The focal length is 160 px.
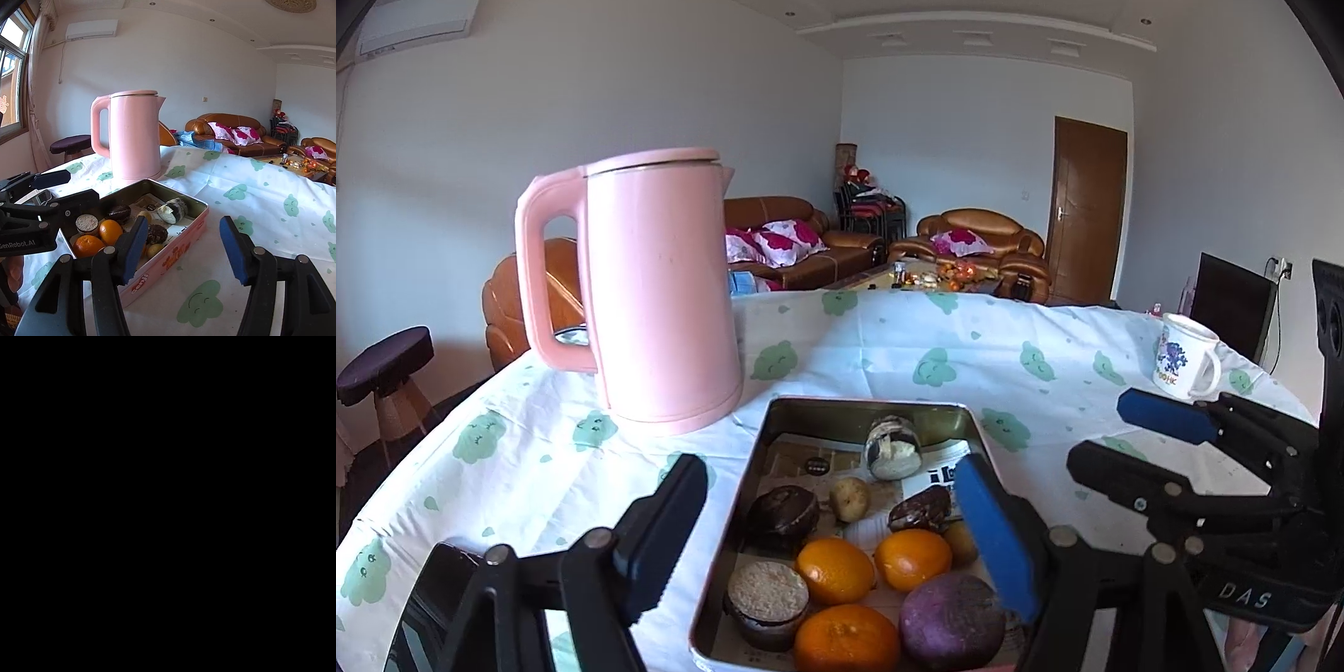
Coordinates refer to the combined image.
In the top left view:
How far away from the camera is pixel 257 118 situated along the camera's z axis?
133.47 inches

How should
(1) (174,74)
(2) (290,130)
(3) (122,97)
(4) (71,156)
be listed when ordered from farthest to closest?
(2) (290,130) → (1) (174,74) → (4) (71,156) → (3) (122,97)

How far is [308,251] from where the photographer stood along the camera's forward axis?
0.526 feet

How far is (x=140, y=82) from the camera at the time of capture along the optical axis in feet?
7.315

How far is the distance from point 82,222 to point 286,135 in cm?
409.8

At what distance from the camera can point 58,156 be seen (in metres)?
1.931

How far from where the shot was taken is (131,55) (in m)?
2.000

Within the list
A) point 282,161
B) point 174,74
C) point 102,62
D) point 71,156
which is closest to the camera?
point 282,161

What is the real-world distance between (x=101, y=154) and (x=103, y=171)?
66mm

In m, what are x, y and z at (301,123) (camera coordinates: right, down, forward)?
(3.362, -1.223, 2.868)

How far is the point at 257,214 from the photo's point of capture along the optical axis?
0.890 ft

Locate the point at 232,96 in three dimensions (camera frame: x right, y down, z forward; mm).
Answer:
(1325, -1549, 2941)

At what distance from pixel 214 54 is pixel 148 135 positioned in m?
3.176

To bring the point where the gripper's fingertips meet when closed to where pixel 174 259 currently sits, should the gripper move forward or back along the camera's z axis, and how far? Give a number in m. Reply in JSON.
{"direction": "forward", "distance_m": 0.054}

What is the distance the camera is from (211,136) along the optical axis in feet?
7.708

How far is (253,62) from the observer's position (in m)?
2.827

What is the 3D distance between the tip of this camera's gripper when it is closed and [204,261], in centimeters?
10.9

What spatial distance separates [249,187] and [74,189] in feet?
1.450

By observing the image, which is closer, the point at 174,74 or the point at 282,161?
the point at 282,161

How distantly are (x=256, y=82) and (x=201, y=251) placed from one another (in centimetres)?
419.4

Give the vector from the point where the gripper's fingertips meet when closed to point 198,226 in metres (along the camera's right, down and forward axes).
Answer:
(0.028, 0.038, 0.085)

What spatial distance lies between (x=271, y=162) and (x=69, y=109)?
2.783 m

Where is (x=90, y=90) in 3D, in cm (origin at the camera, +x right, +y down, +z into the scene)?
(-117.8, -115.6, 196.7)

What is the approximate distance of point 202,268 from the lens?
17.5 cm

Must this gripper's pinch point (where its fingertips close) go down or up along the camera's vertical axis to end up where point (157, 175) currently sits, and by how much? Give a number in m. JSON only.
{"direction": "up", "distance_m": 0.025}

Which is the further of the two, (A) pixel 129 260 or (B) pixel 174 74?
(B) pixel 174 74

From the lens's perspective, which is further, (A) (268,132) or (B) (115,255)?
(A) (268,132)
